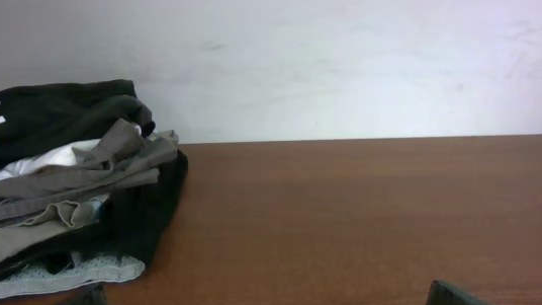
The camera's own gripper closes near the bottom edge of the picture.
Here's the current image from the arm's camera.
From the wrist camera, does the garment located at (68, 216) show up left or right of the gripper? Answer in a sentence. Compared with the jaws, the garment located at (68, 216) is off to the left.
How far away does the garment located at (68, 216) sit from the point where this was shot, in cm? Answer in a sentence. The picture puts the garment located at (68, 216) at a depth of 31.5 centimeters.
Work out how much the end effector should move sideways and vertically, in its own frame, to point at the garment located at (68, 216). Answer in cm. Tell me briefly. It's 19.4 centimeters left and 9.5 centimeters down.
